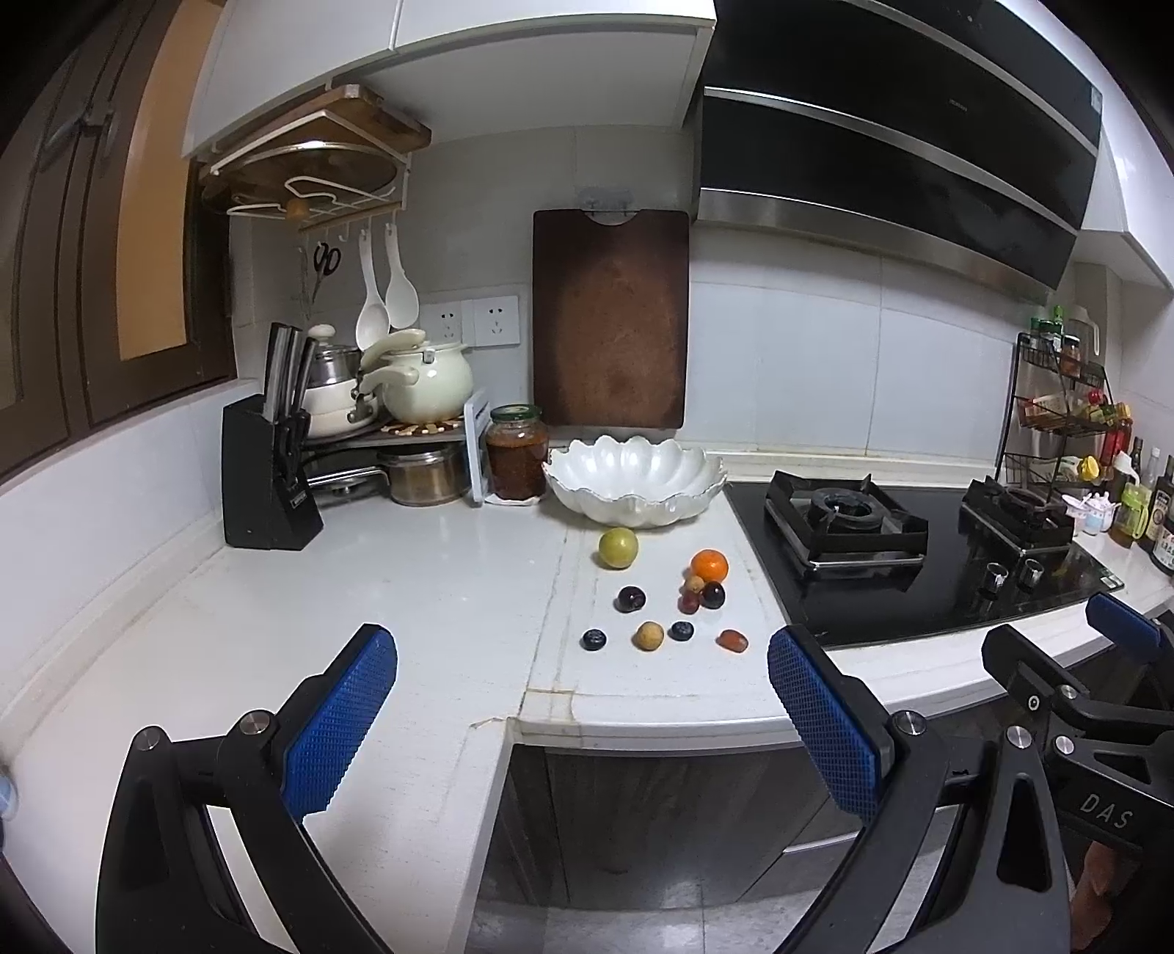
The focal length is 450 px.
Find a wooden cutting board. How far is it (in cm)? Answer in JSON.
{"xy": [611, 320], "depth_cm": 72.5}
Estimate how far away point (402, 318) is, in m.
0.679
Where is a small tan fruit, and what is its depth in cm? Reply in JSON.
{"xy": [650, 635], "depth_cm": 40.3}
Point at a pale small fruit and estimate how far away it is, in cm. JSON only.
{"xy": [694, 584], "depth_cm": 48.0}
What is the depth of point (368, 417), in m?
0.705
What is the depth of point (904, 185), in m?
0.459
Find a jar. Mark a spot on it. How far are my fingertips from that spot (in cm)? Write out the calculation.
Where the fingertips would meet: pixel (580, 616), depth: about 13.1 cm
Jar: pixel (516, 453), depth: about 69.5 cm
Ahead = object depth - fingertip depth = 69.5 - 13.1 = 56.4 cm
Right of the fingertips: about -10.1 cm
Down from the fingertips: about -10.4 cm
Straight-line distance = sqrt(ahead^2 + right^2 + down^2) = sqrt(56.4^2 + (-10.1)^2 + (-10.4)^2) = 58.2 cm
